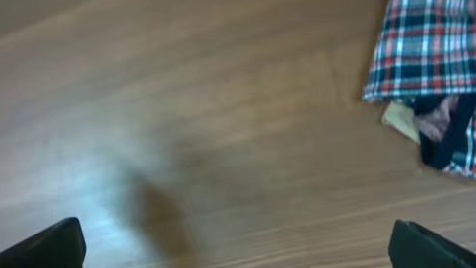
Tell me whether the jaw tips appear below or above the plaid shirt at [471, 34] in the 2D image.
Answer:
below
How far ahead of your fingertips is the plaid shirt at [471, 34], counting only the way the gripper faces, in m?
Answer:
0.292 m
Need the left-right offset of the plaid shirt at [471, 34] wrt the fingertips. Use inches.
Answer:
right by 10.0 in
